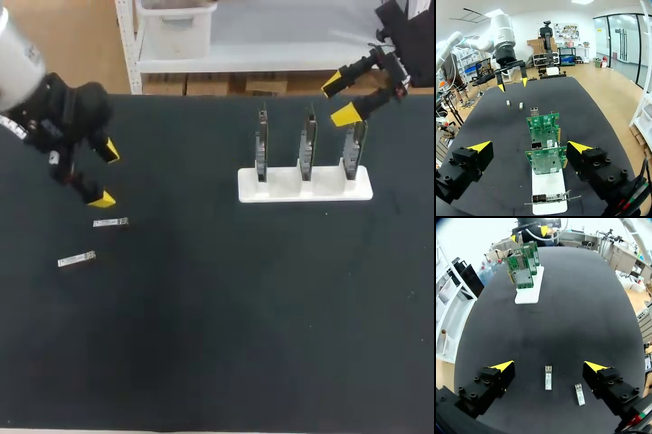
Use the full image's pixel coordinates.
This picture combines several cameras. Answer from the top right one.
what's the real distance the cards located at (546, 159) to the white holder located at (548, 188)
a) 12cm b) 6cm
a)
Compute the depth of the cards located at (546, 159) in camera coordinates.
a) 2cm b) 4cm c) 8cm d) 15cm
d)
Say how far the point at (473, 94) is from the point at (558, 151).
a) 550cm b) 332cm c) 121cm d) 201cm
b)
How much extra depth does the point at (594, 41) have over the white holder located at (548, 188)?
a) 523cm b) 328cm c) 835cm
b)
